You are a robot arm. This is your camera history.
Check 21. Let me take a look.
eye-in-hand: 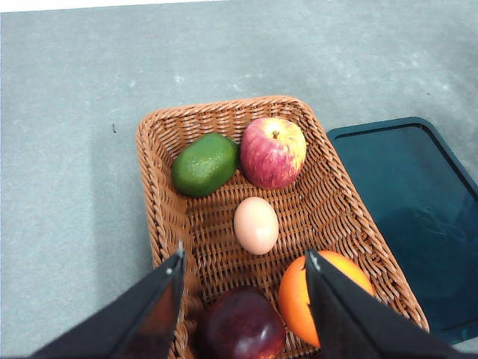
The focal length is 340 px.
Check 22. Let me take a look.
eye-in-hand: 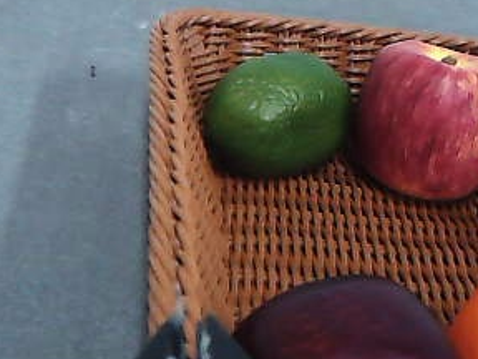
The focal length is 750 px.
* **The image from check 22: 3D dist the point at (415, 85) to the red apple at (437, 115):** 0.6 in.
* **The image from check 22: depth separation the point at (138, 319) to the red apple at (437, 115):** 1.7 in.
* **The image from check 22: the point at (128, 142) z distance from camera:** 15.8 in.
